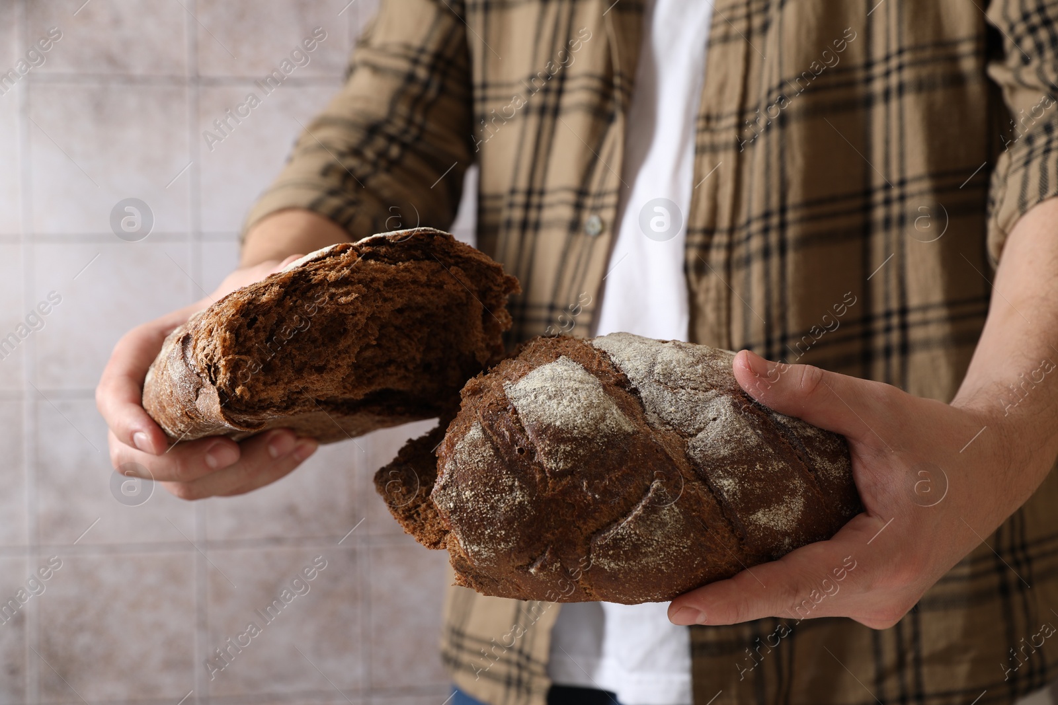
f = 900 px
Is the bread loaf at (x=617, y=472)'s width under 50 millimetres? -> No
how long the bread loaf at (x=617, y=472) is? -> Roughly 188 millimetres
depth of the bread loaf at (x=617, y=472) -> Roughly 348 millimetres
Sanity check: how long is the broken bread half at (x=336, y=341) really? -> Roughly 171 millimetres
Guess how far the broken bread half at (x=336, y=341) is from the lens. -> Roughly 393 millimetres
